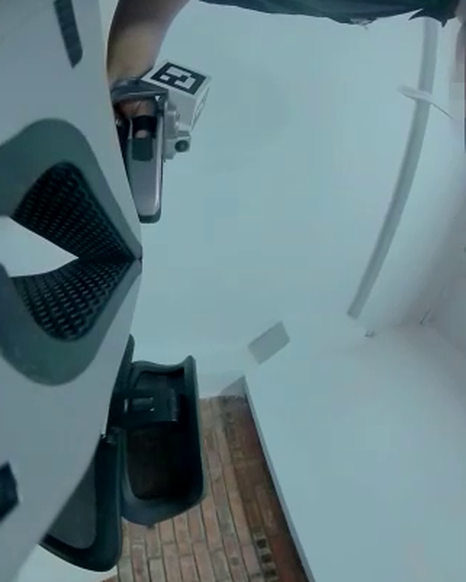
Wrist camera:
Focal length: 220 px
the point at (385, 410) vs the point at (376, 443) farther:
The point at (385, 410).
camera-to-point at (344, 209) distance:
87.6cm.
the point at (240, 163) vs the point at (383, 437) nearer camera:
The point at (240, 163).
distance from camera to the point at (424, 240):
101.6cm.
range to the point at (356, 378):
114.8cm.
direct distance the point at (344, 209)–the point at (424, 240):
65.6cm.
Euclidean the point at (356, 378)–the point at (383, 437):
36.5cm.
